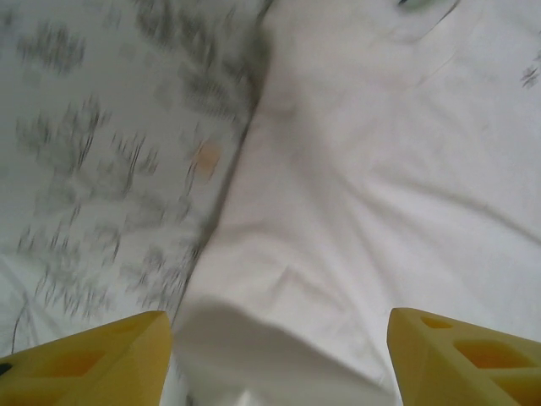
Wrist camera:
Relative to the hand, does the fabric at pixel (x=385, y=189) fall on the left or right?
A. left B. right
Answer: B.
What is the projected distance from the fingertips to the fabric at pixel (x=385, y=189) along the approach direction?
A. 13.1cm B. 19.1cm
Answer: A.
